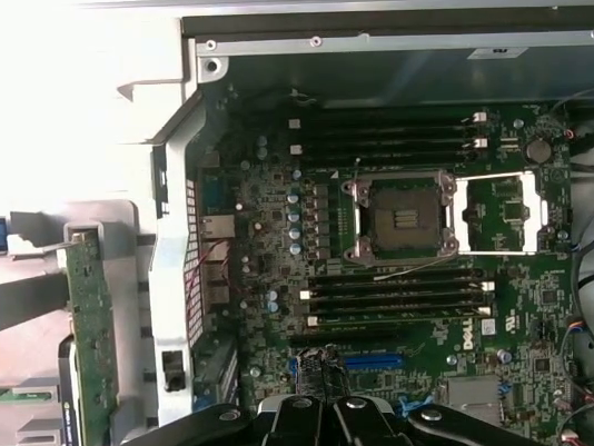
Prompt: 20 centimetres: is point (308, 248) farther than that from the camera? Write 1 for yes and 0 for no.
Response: 1

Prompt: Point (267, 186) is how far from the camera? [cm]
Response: 35.9

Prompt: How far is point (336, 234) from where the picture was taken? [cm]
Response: 36.0

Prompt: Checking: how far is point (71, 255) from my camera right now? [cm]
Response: 29.5

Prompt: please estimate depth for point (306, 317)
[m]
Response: 0.352

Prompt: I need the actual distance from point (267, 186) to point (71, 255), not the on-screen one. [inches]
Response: 6.0

